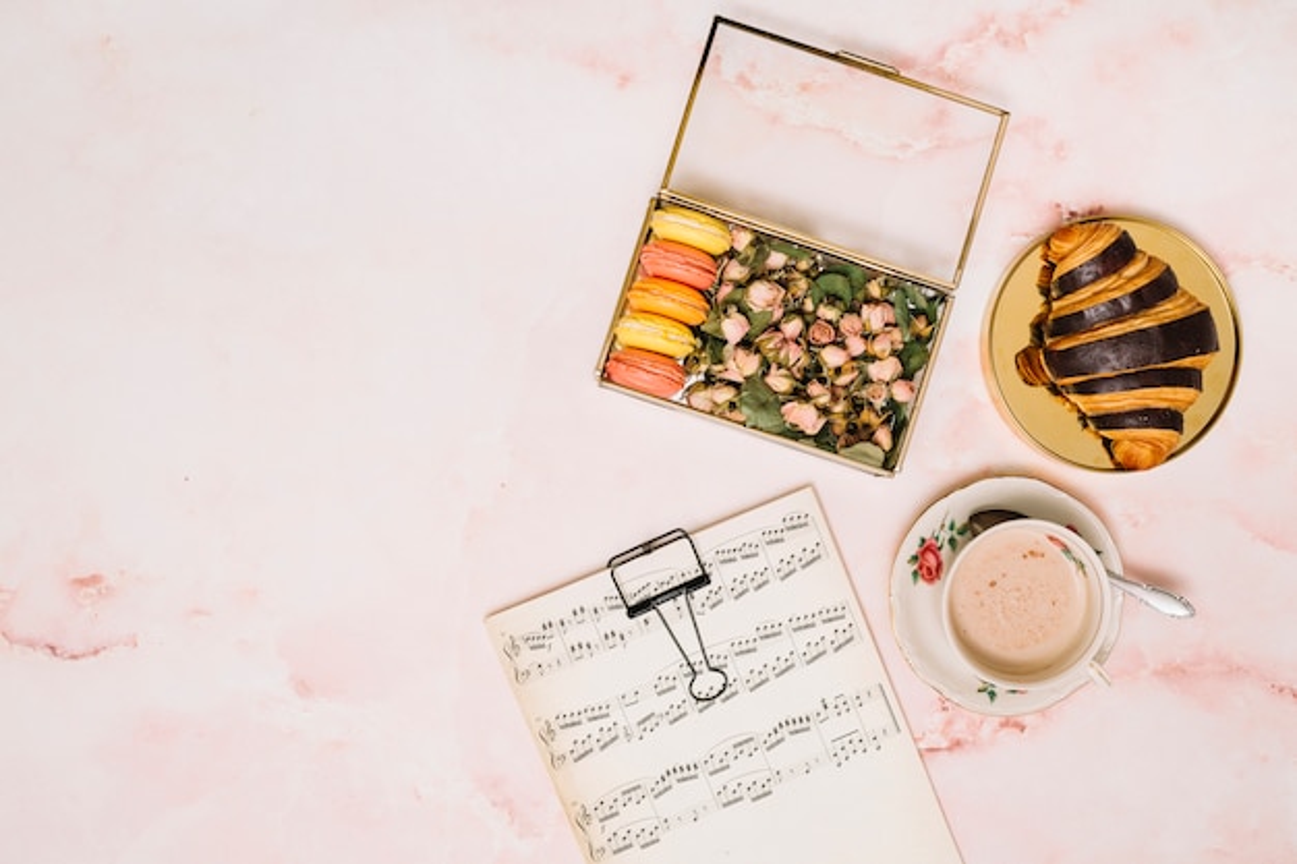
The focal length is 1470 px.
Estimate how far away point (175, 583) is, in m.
0.942
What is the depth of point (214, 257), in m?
0.943
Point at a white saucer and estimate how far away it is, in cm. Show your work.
Position in the image: (929, 593)
Endpoints: (937, 690), (1028, 477)
Apparent size = √((1028 - 937)² + (690 - 477)²) = 232 px
Actual size ≈ 14.7 cm
Depth = focal length · actual size / apparent size = 1470 · 14.7 / 232 = 93.1 cm
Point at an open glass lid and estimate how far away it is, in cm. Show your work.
Position in the image: (833, 152)
Endpoints: (693, 102), (978, 202)
Apparent size = √((978 - 693)² + (202 - 102)²) = 302 px
Actual size ≈ 18.9 cm
Depth = focal length · actual size / apparent size = 1470 · 18.9 / 302 = 92.0 cm
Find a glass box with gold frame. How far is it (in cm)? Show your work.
Position in the image: (804, 249)
Endpoints: (746, 427), (862, 59)
Apparent size = √((862 - 746)² + (427 - 59)²) = 386 px
Actual size ≈ 23.8 cm
Depth = focal length · actual size / apparent size = 1470 · 23.8 / 386 = 90.6 cm
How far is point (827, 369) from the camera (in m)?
0.898
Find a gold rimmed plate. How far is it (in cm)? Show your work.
Position in the image: (1053, 409)
Endpoints: (991, 388), (1231, 299)
Apparent size = √((1231 - 991)² + (388 - 299)²) = 256 px
Actual size ≈ 16.0 cm
Depth = focal length · actual size / apparent size = 1470 · 16.0 / 256 = 91.9 cm
